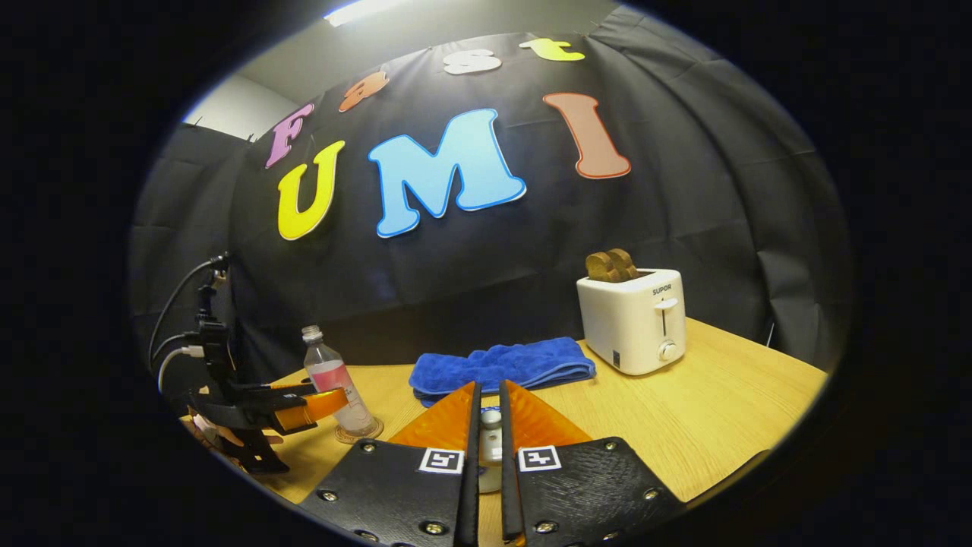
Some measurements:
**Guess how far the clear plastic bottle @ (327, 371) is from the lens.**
227 mm

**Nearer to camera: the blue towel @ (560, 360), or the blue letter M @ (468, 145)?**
The blue towel

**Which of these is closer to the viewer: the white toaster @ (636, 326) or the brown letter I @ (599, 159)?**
The white toaster

